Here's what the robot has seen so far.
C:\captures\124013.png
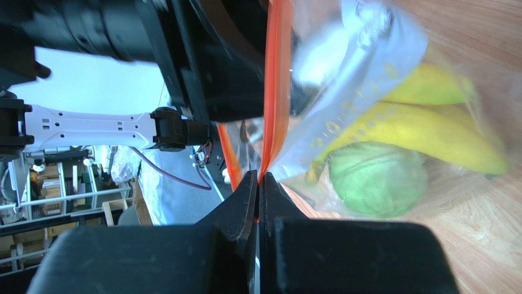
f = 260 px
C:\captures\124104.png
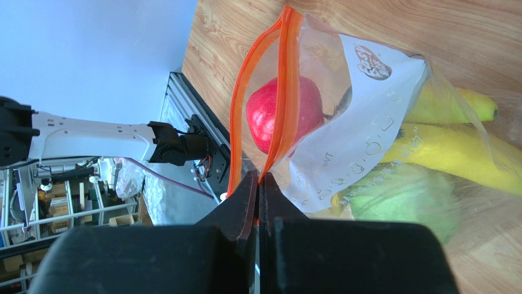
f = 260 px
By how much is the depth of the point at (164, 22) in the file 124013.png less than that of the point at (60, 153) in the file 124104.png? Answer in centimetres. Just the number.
30.0
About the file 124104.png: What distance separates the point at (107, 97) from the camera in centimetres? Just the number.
76.2
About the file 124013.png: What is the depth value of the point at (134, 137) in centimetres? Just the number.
48.8
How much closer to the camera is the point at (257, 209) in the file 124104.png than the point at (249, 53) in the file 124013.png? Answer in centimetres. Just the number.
4.8
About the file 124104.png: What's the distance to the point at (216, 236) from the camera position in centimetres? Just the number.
4.0
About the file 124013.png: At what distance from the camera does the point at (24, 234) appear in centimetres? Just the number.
389.4
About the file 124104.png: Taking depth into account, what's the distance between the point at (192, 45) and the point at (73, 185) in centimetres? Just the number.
460.1
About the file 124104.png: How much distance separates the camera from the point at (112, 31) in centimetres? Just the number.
64.8
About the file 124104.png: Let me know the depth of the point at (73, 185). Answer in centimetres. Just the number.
422.6
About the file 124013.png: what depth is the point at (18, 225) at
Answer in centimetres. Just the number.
369.6
